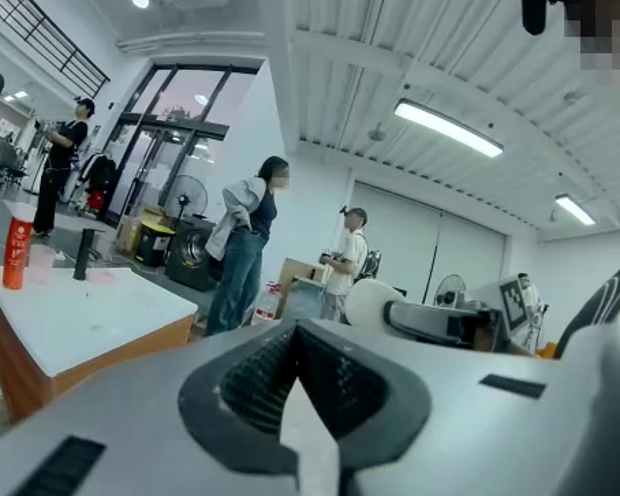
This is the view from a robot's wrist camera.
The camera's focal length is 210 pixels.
(1) For this image, determine the depth of the spot at pixel (268, 219). Answer in a sentence.
Solution: The depth is 5.5 ft.
(2) between the spot at pixel (395, 81) and the spot at pixel (325, 30) which is further from camera
Answer in a sentence.
Solution: The farther one is the spot at pixel (395, 81).
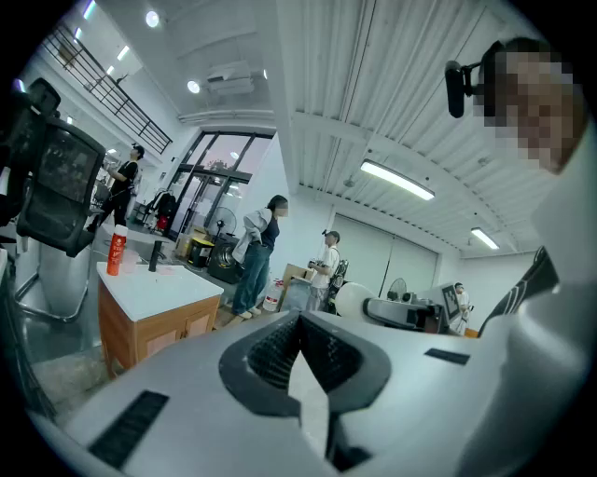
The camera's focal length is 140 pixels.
(3) For this image, determine the depth of the spot at pixel (232, 288). Answer in a sentence.
Solution: The depth is 7.6 ft.
(4) between the spot at pixel (186, 189) and the spot at pixel (370, 205) which is further from camera
Answer in a sentence.
Solution: The farther one is the spot at pixel (186, 189).
